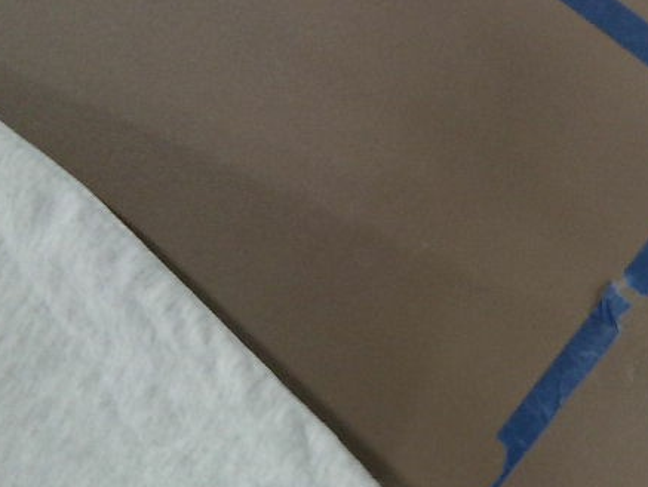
Measure the straight-line distance from pixel (424, 251) to pixel (45, 149). Report lengths in m. Answer: Around 0.121 m.
Tell me how far it is between pixel (310, 417) and pixel (359, 294). Report lengths in m. Answer: It comes to 0.038 m.
Can you tell if pixel (359, 294) is more than 0.09 m away from the camera? (yes/no) Answer: Yes
Estimate the camera's range to pixel (506, 435). Report lengths in m. Answer: The camera is 0.202 m from pixel (506, 435).
How far apart, point to point, are pixel (476, 463) and pixel (506, 435)? Report lengths in m. Answer: Best guess: 0.012 m.
How far away from the viewer does pixel (501, 193) sit? Report lengths in m. Answer: Approximately 0.202 m.
